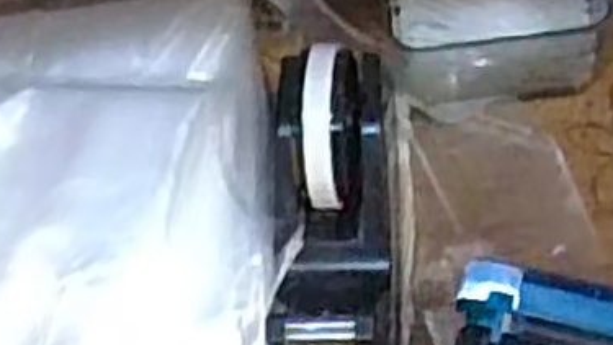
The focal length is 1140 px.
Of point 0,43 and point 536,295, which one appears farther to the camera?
point 0,43

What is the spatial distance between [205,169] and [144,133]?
0.04m

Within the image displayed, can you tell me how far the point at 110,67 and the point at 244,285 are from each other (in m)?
0.16

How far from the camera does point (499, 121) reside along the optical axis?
615 mm

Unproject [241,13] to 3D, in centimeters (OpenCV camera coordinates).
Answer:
(-3.6, -8.9, 64.4)

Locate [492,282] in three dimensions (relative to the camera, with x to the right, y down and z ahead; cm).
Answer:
(7.6, 4.5, 46.0)

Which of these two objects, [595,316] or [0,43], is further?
[0,43]

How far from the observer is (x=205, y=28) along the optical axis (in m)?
0.64

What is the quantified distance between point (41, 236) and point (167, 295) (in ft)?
0.23

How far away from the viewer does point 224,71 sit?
62.5 cm

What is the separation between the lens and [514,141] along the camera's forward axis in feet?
2.00

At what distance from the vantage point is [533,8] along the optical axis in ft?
2.00

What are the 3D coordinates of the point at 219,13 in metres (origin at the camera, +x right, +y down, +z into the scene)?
(-0.048, -0.089, 0.643)

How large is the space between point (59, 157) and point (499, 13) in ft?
0.80

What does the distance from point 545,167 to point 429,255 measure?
8.0cm

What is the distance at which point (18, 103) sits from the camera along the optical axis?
0.62 metres

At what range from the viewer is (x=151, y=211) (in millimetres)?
568

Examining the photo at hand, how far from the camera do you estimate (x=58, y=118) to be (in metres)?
0.61

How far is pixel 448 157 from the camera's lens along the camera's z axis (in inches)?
24.02

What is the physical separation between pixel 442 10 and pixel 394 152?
8.9 centimetres
